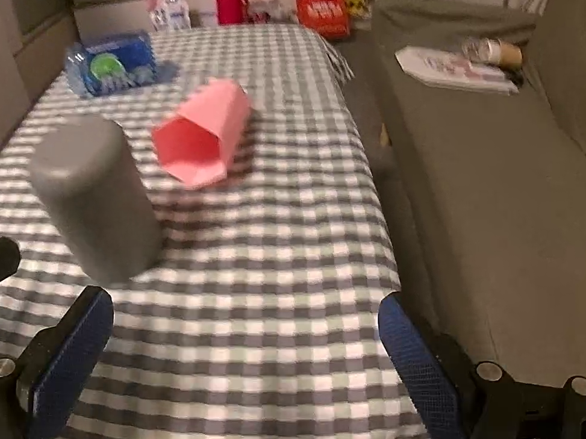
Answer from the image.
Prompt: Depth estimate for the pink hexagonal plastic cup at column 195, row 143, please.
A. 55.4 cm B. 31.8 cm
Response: B.

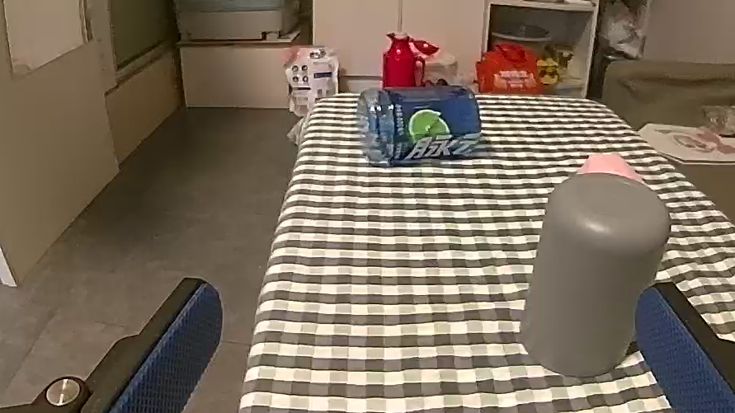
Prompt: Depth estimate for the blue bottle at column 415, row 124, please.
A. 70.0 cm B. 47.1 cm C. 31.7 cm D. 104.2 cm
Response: B.

